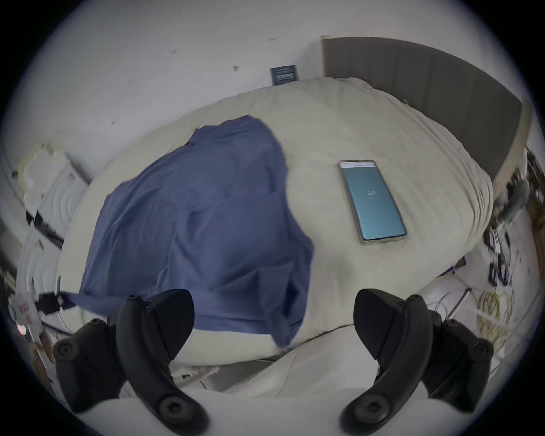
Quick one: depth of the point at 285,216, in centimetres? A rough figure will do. about 23 centimetres
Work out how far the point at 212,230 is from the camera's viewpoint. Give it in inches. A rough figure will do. about 9 inches
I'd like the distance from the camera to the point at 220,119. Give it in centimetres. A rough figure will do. about 50 centimetres
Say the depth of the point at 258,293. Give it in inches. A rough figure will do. about 7 inches
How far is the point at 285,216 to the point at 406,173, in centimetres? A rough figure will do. about 26 centimetres
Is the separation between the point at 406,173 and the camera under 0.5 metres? yes
